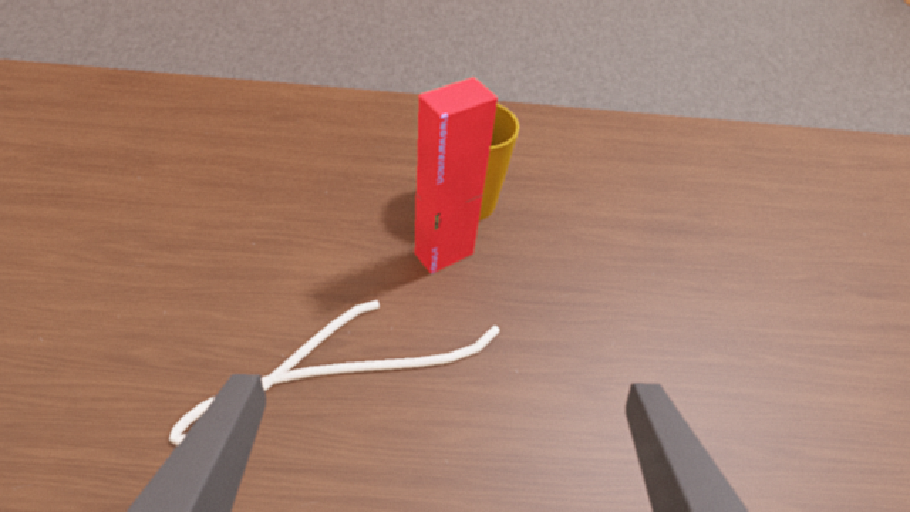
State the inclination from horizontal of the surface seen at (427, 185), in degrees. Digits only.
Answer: 90
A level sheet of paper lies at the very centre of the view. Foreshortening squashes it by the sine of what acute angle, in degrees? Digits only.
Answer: 50
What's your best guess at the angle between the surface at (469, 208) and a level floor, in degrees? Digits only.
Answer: 90
